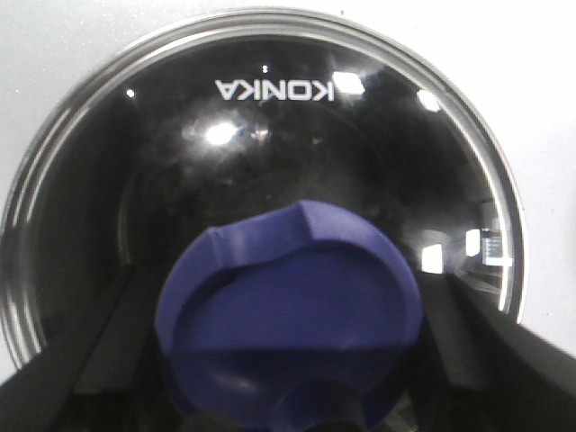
Any idea how far the surface at 442,293 is from the surface at 304,60? Answer in mm.
~89mm

Now determine: the surface at 304,60 or the surface at 239,320, which is farther from the camera?
The surface at 304,60

Is the surface at 278,142 nearer the camera than the surface at 480,395 is?
Nope

What's the camera's distance to the surface at 442,293? Answer in mm.
~98mm

